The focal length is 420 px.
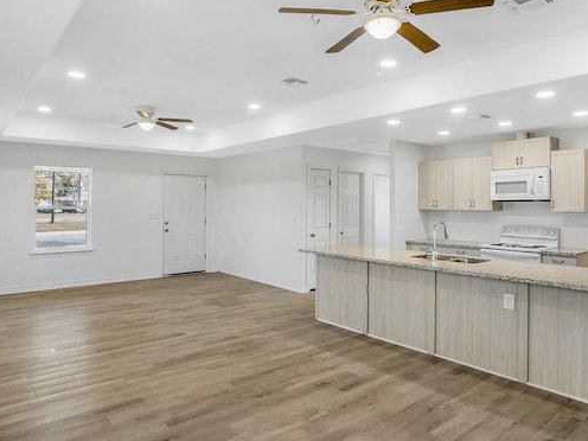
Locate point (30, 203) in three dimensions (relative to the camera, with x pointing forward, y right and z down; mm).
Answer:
(7272, -4404, -290)

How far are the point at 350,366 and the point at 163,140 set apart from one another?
18.7 feet

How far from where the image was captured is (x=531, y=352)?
3320 mm

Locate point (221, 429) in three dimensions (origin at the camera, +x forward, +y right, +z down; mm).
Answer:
(2769, -469, 1355)

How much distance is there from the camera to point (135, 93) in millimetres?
5173

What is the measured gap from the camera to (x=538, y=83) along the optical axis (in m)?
3.39

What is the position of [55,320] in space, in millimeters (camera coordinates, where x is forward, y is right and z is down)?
(5469, -3003, 1261)

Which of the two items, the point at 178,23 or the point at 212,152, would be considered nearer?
the point at 178,23

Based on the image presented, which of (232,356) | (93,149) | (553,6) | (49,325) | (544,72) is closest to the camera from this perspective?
(553,6)

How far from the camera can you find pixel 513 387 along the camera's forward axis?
3.33m

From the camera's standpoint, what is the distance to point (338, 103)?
5173 mm

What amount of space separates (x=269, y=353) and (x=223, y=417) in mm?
1262

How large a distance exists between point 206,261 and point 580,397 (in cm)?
749

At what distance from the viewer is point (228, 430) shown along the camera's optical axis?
108 inches

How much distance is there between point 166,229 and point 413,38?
279 inches

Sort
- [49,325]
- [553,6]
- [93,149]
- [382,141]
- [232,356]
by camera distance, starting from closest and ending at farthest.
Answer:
[553,6] < [232,356] < [49,325] < [382,141] < [93,149]

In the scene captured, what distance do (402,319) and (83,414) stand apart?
292 centimetres

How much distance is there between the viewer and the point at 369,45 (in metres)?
3.55

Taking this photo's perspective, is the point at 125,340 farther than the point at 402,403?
Yes

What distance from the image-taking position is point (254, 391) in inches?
131

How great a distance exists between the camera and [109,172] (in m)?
8.04

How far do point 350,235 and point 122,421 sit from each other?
5729 millimetres

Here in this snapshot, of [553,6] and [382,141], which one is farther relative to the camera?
[382,141]
